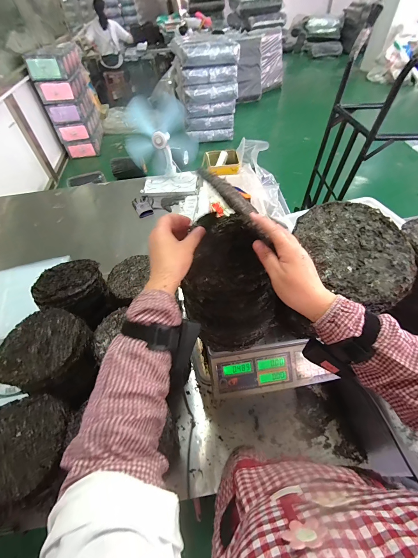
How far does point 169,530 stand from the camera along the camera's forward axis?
222 millimetres

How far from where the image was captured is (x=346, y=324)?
313 millimetres

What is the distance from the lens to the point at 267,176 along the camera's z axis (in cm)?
142.1

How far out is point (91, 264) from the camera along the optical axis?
826mm

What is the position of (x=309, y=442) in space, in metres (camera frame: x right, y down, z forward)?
(0.265, 0.432, 0.667)

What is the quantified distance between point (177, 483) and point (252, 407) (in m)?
0.270

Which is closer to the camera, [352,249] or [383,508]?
[383,508]

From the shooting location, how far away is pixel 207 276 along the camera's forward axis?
439 mm

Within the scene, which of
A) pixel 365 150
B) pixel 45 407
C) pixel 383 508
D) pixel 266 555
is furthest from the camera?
pixel 365 150

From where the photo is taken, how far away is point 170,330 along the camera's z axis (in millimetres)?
355

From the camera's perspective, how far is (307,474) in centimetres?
41.4

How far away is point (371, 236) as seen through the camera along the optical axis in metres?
0.441

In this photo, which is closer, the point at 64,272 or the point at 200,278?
the point at 200,278

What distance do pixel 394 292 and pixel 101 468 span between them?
17.82 inches

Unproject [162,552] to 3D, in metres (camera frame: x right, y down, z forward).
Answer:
(-0.038, 0.222, 0.205)

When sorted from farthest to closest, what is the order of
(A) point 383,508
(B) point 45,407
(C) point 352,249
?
(B) point 45,407 → (C) point 352,249 → (A) point 383,508

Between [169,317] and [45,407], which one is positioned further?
[45,407]

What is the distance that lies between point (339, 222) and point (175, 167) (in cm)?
127.0

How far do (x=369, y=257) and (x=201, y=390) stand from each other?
23.21 inches

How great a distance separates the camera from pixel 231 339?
52.3cm

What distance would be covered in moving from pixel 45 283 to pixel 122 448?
0.672 m

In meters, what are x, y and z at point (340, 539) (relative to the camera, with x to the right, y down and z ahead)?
(0.113, 0.224, 0.217)

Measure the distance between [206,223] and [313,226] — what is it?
0.195 metres
